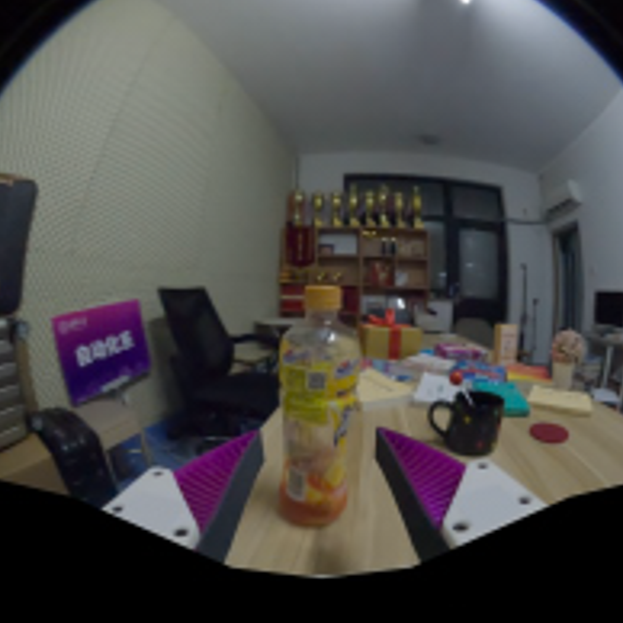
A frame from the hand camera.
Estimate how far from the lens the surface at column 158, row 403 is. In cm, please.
153.8 centimeters
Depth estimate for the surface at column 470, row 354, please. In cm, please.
89.6 centimeters
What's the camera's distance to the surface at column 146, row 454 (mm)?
1021 millimeters
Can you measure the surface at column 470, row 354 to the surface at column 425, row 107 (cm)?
275.8 centimeters
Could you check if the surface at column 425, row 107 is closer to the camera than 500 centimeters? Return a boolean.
true
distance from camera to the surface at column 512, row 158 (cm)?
270.3 centimeters
